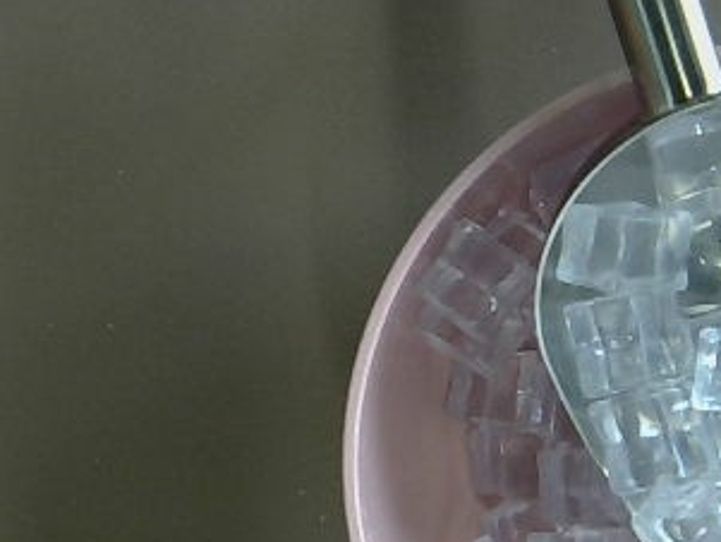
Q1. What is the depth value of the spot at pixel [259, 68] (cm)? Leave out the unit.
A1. 37.1

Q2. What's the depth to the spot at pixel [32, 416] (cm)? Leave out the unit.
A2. 36.0

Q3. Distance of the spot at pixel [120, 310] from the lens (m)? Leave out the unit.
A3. 0.363

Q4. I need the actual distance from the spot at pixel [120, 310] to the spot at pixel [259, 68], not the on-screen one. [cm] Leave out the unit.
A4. 9.3

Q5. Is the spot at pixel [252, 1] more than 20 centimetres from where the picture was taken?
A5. yes

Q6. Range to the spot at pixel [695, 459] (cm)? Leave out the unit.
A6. 27.7

